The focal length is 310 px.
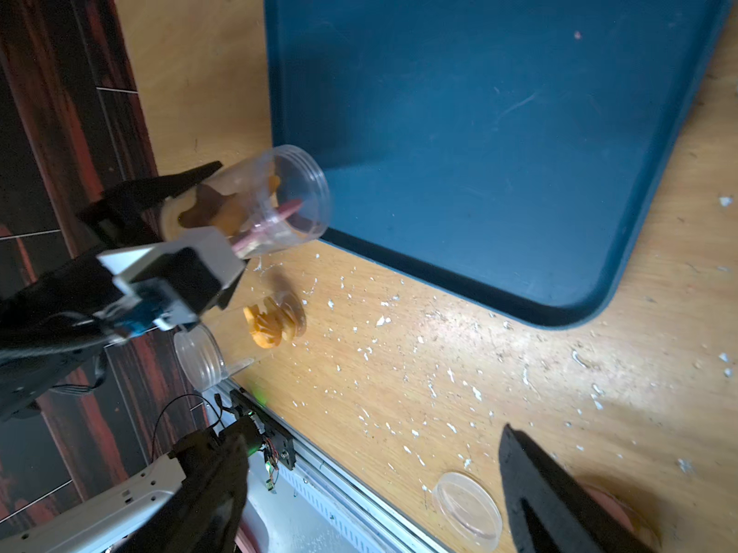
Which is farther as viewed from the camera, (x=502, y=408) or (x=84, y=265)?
(x=502, y=408)

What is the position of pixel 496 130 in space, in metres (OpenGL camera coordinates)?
(0.079, 0.084, -0.189)

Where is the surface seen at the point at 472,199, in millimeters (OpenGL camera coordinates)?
(71, 49, -210)

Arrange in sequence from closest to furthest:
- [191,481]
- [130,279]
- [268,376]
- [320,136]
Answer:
1. [191,481]
2. [130,279]
3. [320,136]
4. [268,376]

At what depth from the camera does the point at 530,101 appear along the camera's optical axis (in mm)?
174

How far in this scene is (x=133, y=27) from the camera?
19.31 inches

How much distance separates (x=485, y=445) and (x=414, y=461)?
0.098 metres

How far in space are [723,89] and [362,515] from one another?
0.511 metres

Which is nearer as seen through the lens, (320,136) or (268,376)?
(320,136)

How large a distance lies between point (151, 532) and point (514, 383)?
0.228 meters

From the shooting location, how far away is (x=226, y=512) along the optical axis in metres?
0.086

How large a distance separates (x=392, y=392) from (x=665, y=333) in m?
0.225

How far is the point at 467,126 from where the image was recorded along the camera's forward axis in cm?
20.0

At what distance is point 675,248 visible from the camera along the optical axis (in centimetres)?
15.3

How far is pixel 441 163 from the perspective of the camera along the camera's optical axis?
0.218m

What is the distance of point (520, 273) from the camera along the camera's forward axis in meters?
0.203

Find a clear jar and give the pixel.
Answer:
(276, 197)

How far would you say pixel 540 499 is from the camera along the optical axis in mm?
79
